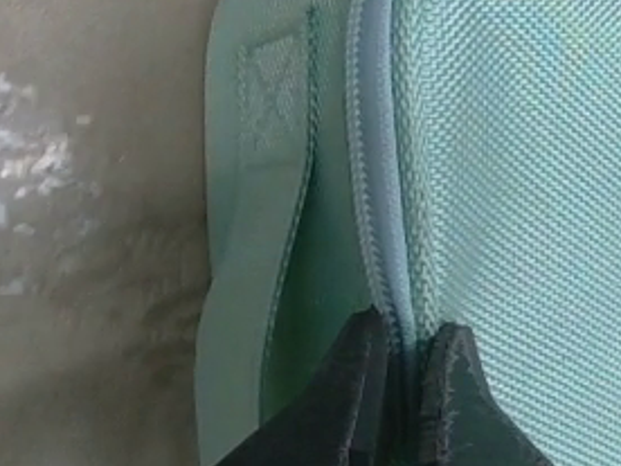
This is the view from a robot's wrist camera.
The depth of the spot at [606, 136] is 16 cm.
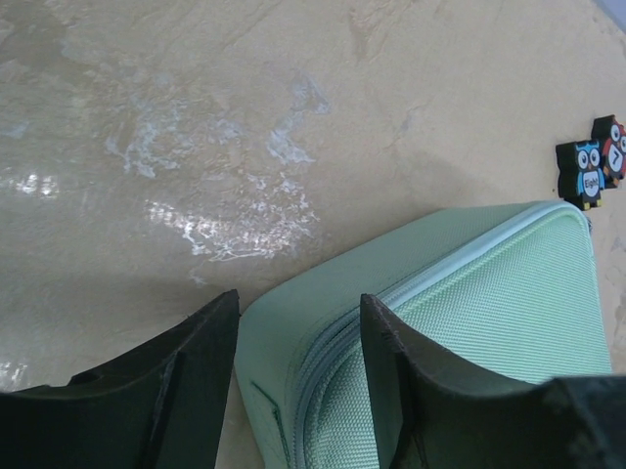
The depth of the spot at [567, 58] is 39 cm.
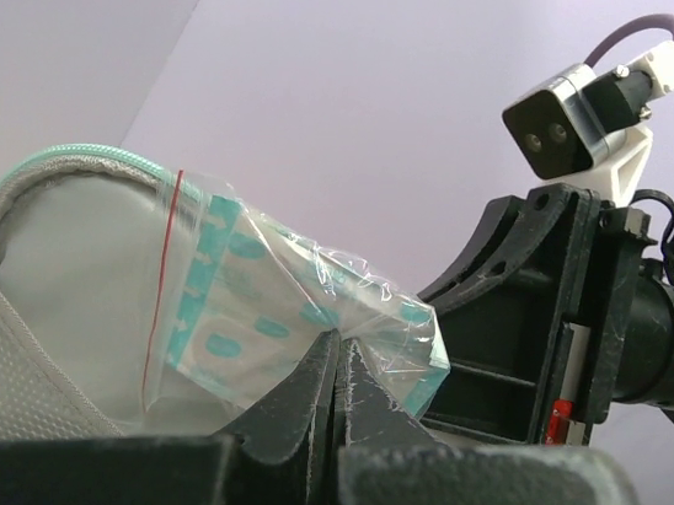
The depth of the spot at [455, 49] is 64 cm.
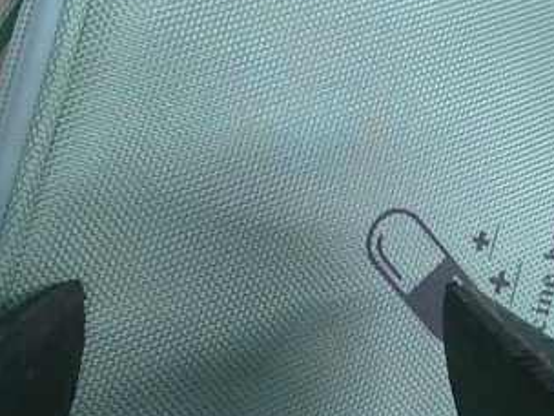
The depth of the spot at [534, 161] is 19 cm.
